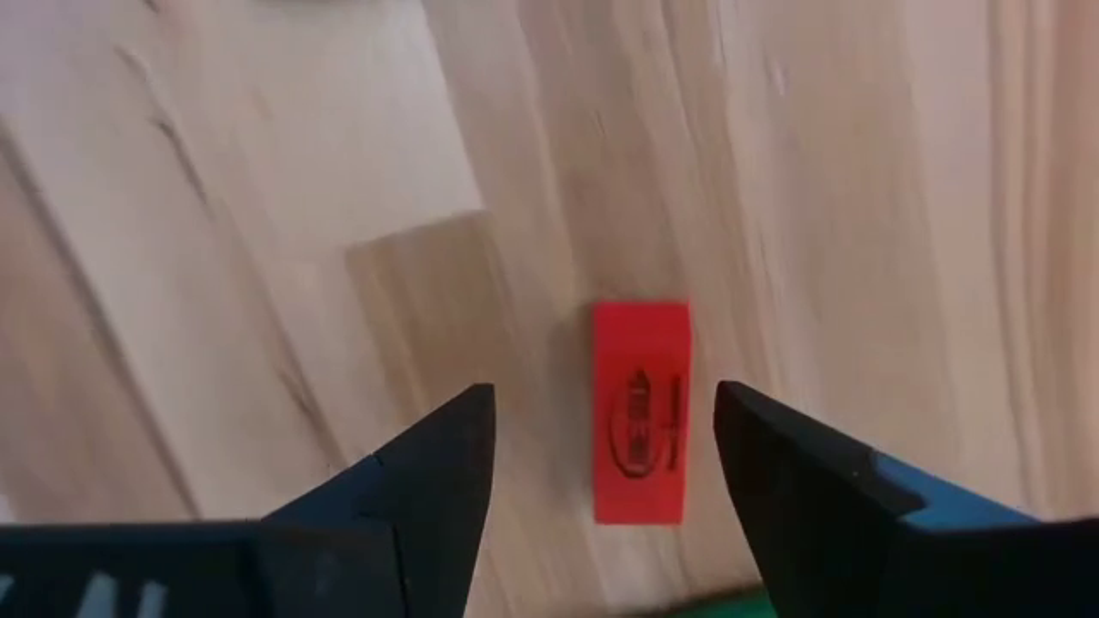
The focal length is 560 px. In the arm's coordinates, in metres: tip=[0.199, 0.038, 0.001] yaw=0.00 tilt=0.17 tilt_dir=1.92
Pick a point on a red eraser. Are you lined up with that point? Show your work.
Red eraser: pixel (644, 409)
Where the gripper would land: (612, 387)
Error right in the image ≈ 0.007 m
Error up in the image ≈ -0.004 m
Image right, in the arm's axes = (cos(yaw), sin(yaw)) = (cos(0.00), sin(0.00)) = (1.000, 0.000)
Image up, in the arm's axes = (-sin(yaw), cos(yaw)) = (0.000, 1.000)
Move = error right × image right + error up × image up = 0.007 × (1.000, 0.000) + (-0.004) × (0.000, 1.000) = (0.007, -0.004) m
New position = tip + move = (0.199, 0.038) + (0.007, -0.004) = (0.206, 0.034) m
Distance to move = √(0.007² + (-0.004)²) = 0.008 m
Lined up (within 0.02 m)? 0.008 < 0.02, so yes
